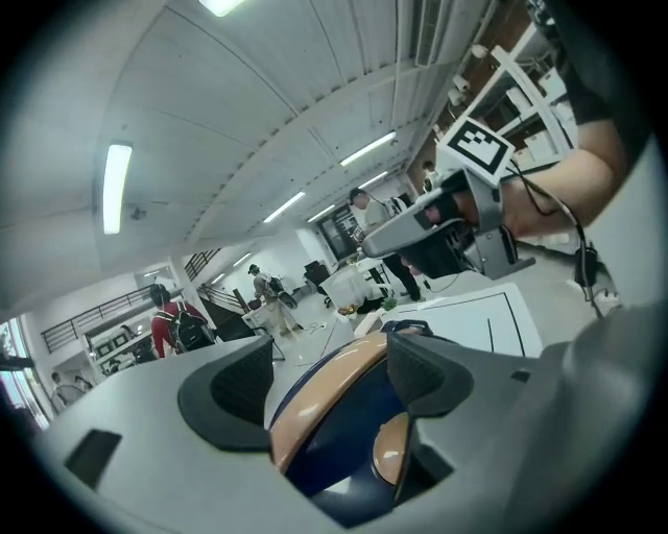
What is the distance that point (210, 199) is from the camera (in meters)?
2.15

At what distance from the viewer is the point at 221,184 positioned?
2016 millimetres

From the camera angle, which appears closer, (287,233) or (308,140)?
(308,140)

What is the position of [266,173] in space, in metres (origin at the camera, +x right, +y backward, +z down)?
(-1.158, -2.462, -1.558)

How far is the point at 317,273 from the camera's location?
3194 millimetres

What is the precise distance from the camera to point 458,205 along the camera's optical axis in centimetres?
12.4

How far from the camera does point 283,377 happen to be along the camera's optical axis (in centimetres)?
177.5

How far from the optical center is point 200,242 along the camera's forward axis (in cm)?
304.1

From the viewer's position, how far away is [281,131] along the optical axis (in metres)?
1.69

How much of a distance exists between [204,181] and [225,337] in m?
2.25

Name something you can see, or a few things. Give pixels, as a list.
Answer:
- handle (319,403)

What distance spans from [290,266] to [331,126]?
12.233 ft

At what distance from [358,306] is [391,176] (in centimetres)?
512.4

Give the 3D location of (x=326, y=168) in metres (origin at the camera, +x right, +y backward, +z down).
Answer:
(-0.141, -3.438, -2.224)

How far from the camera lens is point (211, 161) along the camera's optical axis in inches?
58.63

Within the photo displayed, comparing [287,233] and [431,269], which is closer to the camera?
[431,269]

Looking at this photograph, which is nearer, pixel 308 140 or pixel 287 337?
pixel 308 140

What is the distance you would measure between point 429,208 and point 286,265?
4.82m
